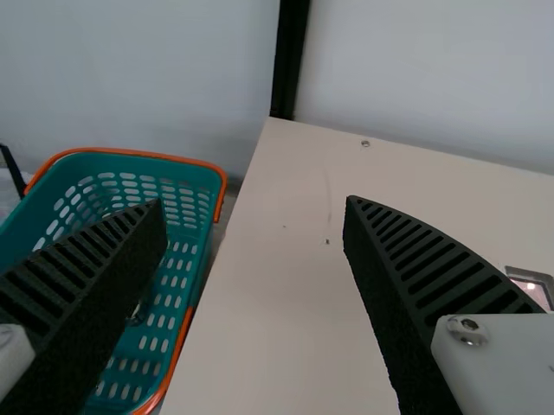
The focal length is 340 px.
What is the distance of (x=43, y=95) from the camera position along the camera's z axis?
0.702 metres

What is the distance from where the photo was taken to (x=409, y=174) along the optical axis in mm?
516

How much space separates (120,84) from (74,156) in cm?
18.8

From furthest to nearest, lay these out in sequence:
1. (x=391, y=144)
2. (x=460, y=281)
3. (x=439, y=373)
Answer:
(x=391, y=144)
(x=460, y=281)
(x=439, y=373)

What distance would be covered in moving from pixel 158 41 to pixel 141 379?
1.771ft

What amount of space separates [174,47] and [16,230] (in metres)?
0.364

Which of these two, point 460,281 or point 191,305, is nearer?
point 460,281

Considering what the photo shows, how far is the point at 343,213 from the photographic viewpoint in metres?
0.458

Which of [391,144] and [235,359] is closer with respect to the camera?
[235,359]

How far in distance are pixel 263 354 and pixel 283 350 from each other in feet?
0.068

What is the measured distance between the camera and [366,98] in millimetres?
565

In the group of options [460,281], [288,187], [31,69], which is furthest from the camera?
[31,69]

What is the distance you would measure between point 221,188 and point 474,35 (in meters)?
0.415

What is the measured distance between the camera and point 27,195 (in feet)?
1.509

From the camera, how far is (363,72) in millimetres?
533

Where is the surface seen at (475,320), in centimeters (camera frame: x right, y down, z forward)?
(4.1, 2.4, 6.8)

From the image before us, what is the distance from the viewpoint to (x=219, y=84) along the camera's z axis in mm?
599

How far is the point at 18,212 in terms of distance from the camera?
0.443m

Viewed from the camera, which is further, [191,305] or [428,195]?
[428,195]

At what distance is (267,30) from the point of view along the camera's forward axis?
1.671 ft

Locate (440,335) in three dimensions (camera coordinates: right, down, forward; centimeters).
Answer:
(3.3, 2.7, 6.8)

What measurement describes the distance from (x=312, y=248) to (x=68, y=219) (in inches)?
15.81

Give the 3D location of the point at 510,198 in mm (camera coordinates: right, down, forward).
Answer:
(352, -5, 504)
